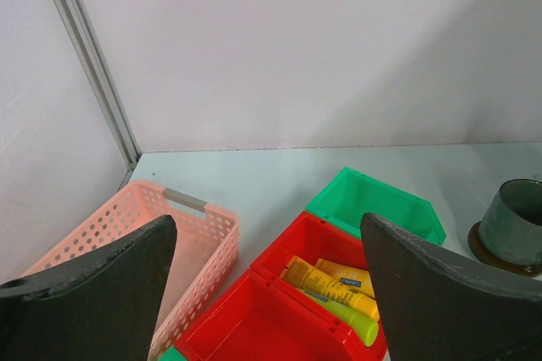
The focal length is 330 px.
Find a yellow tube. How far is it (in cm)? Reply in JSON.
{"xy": [299, 274], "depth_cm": 45.9}
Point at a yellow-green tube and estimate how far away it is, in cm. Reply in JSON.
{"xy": [364, 326], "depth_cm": 35.6}
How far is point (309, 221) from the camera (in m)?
0.467
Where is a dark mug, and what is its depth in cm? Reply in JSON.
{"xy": [517, 232], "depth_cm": 41.1}
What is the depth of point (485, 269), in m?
0.082
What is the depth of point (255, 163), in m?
0.691
